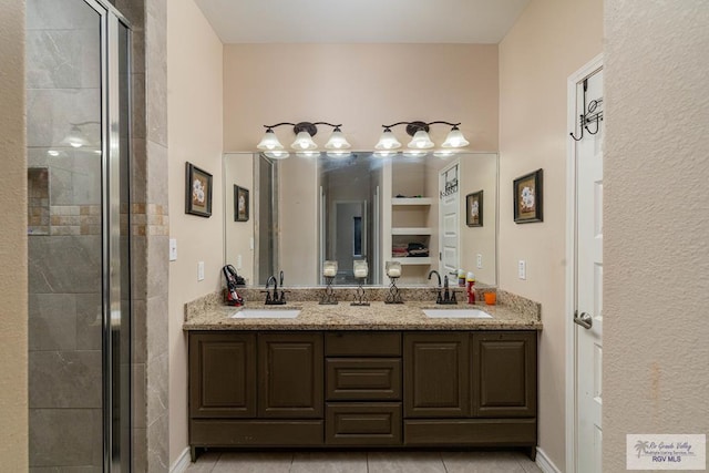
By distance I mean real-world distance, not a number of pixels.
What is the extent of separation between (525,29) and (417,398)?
251cm

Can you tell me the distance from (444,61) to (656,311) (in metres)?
2.63

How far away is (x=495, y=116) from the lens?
2.74m

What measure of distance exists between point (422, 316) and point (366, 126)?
153 centimetres

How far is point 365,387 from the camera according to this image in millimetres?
2141

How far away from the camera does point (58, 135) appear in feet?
5.27

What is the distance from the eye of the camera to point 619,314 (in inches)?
26.4

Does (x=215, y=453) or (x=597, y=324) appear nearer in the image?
(x=597, y=324)

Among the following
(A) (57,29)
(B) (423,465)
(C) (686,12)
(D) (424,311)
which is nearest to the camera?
(C) (686,12)

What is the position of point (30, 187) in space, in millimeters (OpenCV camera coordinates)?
(-1474, -222, 1558)

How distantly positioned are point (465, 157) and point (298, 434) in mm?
2336

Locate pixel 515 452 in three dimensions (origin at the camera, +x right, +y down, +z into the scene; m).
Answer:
(1.04, 1.39, 2.21)

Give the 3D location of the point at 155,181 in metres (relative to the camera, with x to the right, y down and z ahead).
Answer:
(-1.03, -0.29, 1.77)

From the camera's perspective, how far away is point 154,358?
177cm

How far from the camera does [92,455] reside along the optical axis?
1.65 m

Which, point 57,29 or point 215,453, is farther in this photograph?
point 215,453

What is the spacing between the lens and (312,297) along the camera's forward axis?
2760 mm

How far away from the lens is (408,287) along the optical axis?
109 inches

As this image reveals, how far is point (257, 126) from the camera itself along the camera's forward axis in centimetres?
273

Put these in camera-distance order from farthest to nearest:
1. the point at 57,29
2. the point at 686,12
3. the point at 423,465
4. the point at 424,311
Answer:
1. the point at 424,311
2. the point at 423,465
3. the point at 57,29
4. the point at 686,12

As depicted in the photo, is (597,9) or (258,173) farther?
(258,173)

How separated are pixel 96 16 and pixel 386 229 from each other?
2.14 m

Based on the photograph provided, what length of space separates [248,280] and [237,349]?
29.4 inches
